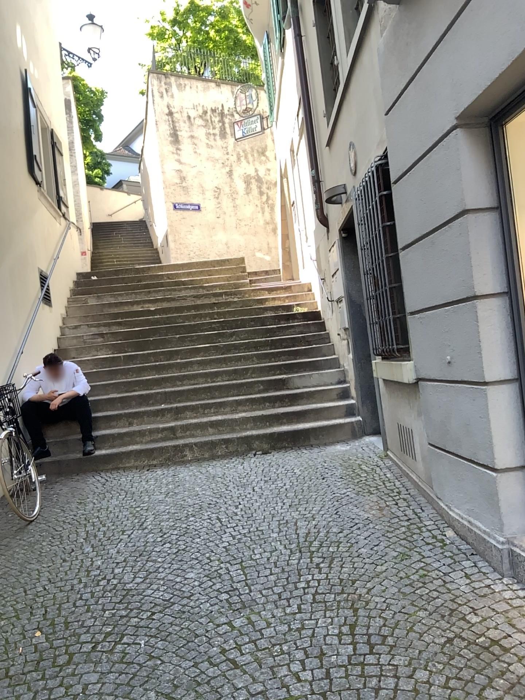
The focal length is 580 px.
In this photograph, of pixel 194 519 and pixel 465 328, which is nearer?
pixel 465 328

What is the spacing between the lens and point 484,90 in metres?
2.42

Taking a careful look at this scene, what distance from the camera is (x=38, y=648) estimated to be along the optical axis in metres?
2.53

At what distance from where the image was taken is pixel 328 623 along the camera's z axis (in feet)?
8.05

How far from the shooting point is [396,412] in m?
4.30

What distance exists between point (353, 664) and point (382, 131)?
3.05 meters

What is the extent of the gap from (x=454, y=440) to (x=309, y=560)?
1001 mm

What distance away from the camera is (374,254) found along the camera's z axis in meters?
4.18

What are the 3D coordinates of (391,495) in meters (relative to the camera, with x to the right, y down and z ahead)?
(0.86, 0.99, 3.94)

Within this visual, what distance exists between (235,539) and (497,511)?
5.11ft

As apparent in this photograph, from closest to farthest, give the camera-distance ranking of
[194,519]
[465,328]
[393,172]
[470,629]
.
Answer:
[470,629], [465,328], [393,172], [194,519]

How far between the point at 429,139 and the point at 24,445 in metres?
3.64

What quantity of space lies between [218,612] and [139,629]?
36 cm

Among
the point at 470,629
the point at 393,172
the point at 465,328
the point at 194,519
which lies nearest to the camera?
the point at 470,629

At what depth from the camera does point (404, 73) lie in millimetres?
3234

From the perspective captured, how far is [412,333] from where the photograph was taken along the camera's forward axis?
352cm

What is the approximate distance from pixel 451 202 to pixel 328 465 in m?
2.71

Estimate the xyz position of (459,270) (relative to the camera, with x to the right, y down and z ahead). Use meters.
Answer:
(0.97, -0.38, 2.88)

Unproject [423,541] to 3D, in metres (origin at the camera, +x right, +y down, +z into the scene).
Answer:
(0.86, 1.04, 3.13)

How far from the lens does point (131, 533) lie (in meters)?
3.81

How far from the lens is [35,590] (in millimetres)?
3090

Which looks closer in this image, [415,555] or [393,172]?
[415,555]
